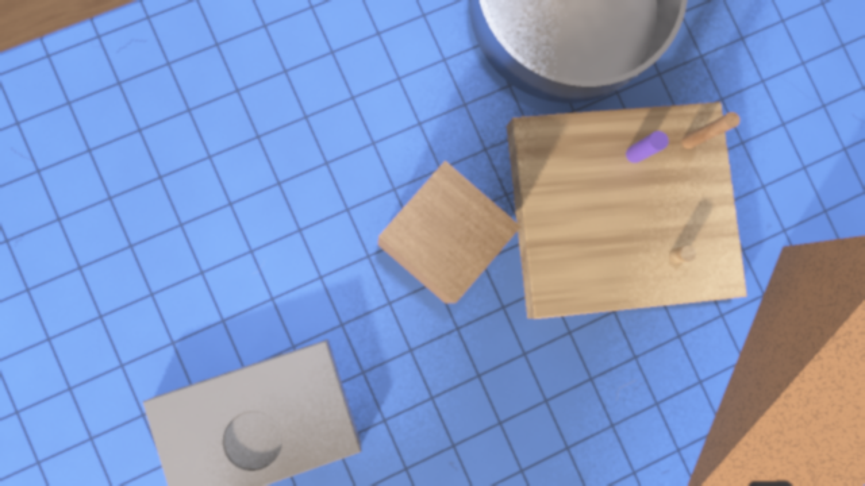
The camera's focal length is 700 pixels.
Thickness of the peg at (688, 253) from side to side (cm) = 0.6 cm
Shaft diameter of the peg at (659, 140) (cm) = 0.6 cm
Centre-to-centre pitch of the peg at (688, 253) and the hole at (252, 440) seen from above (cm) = 15.9 cm
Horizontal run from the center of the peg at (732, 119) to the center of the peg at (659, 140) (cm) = 2.1 cm
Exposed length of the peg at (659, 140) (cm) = 2.2 cm
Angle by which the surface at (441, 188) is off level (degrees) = 0 degrees
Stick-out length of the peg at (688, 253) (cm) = 1.0 cm
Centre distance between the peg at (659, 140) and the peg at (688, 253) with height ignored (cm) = 3.9 cm
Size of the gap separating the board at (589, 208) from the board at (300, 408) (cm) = 7.0 cm
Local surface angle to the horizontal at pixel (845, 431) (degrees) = 33 degrees
